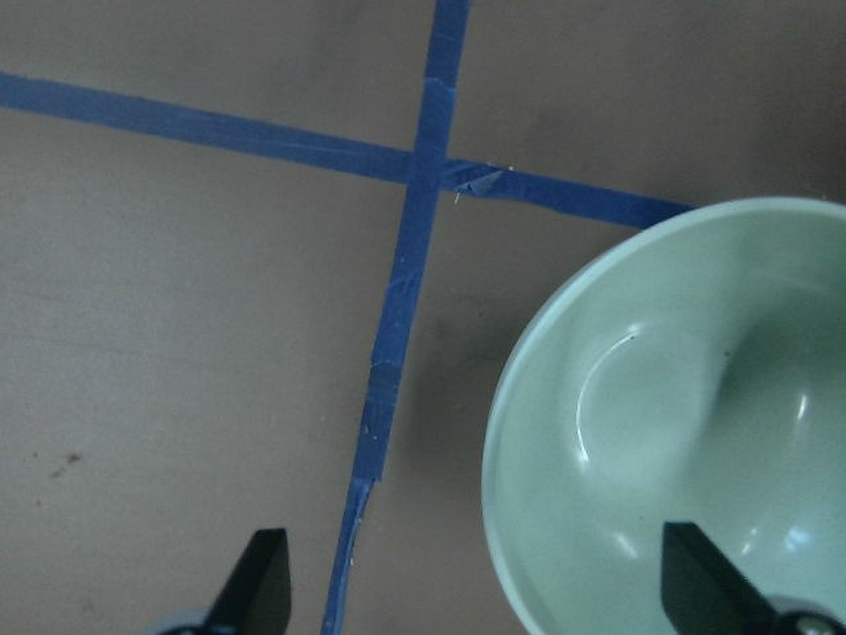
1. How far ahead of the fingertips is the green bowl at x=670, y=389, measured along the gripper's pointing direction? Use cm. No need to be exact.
5 centimeters
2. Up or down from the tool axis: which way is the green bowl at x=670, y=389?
Up
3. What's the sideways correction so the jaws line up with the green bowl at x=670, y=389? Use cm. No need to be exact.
Right by 7 centimeters
